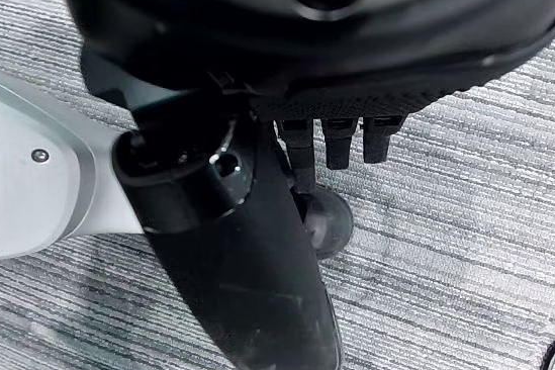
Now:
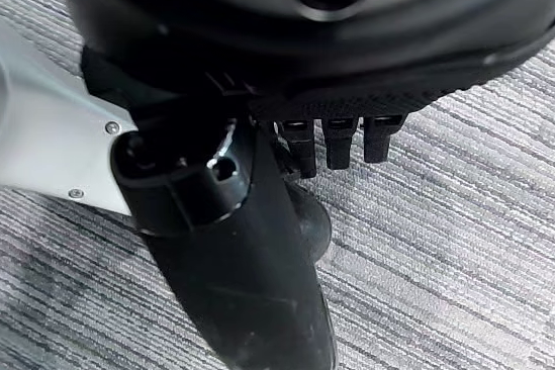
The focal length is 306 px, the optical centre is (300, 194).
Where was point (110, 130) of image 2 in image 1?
hidden
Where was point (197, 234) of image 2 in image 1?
on the gripper
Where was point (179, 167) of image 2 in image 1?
on the gripper
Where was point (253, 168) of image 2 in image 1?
on the gripper
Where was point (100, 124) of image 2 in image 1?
hidden
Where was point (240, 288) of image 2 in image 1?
on the gripper
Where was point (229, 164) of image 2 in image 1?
on the gripper
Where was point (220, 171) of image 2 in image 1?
on the gripper
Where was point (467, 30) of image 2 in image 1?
on the gripper
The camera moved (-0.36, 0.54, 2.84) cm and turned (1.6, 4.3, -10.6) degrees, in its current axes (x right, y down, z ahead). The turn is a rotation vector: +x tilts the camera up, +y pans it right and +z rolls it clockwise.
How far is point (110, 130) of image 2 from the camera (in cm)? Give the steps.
In image 1: hidden, so can't triangulate
Depth by eye ≈ 13.7 cm
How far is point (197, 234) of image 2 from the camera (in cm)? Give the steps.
In image 1: it moves with the camera, so can't triangulate
Depth by eye ≈ 6.7 cm
